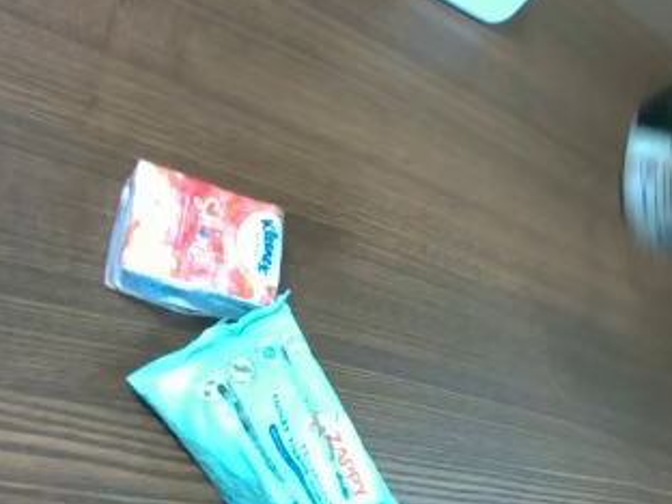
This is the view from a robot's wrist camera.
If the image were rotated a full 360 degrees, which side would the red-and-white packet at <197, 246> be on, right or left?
Left
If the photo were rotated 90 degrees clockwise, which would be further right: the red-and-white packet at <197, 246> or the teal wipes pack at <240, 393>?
The red-and-white packet
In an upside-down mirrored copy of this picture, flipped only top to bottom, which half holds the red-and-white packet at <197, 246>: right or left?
Left
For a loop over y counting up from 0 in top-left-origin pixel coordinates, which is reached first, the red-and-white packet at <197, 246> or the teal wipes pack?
The red-and-white packet
